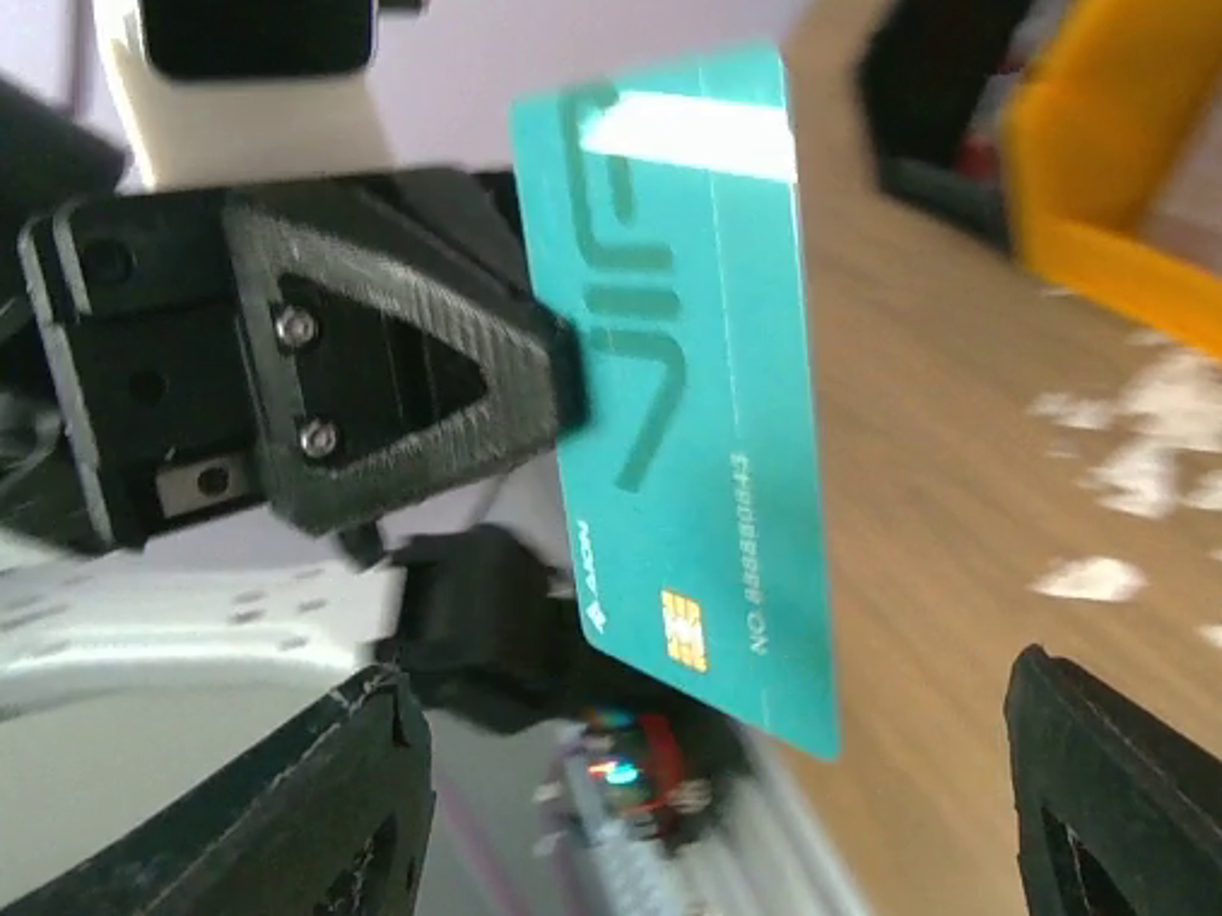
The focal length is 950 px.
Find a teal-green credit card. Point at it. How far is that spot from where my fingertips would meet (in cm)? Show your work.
Where the fingertips would meet: at (719, 713), depth ≈ 9.6 cm
Teal-green credit card: at (654, 169), depth ≈ 11.4 cm
Ahead = object depth − fingertip depth = 11.4 − 9.6 = 1.8 cm
Right of the fingertips ≈ -0.8 cm
Down from the fingertips ≈ -5.9 cm
Total distance = √(ahead² + right² + down²) = √(1.8² + (-0.8)² + (-5.9)²) = 6.2 cm
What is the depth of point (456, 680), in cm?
42.4
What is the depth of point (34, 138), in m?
0.21
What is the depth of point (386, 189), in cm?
17.4
